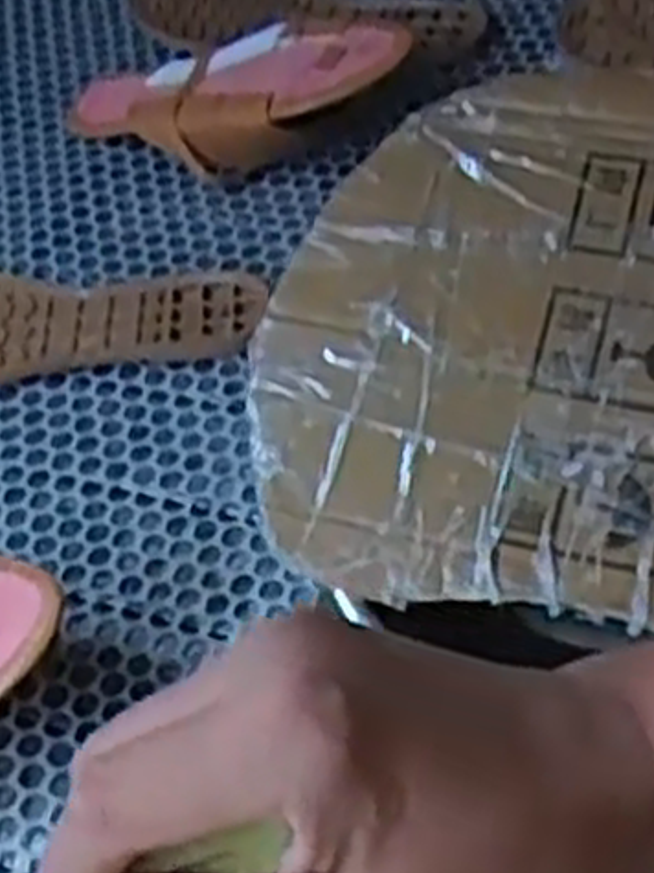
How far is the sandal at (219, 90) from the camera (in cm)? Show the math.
Endpoints: (80, 135), (411, 34)
Real span ≈ 20.0 cm
Apparent span = sqrt((411 - 80)^2 + (135 - 34)^2) = 346 px
Focal length ≈ 1440 px
Depth = focal length * real span / apparent span = 1440 * 20.0 / 346 = 83.2 cm
